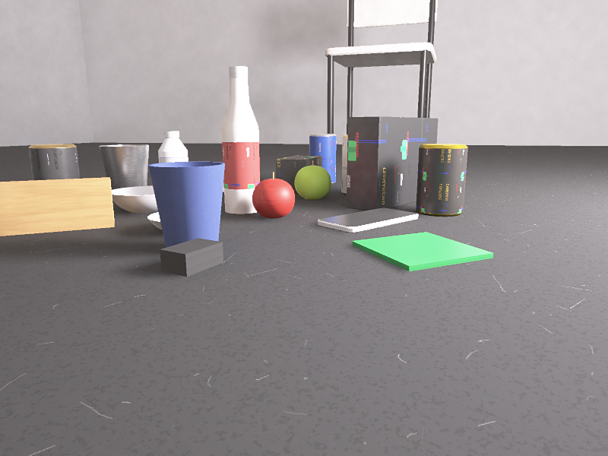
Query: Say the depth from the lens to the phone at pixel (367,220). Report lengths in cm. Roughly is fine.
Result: Approx. 64 cm.
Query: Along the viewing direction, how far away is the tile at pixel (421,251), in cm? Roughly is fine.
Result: Approx. 49 cm.
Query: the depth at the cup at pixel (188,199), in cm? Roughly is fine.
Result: Approx. 48 cm.
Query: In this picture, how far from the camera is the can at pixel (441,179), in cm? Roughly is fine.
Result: Approx. 69 cm.
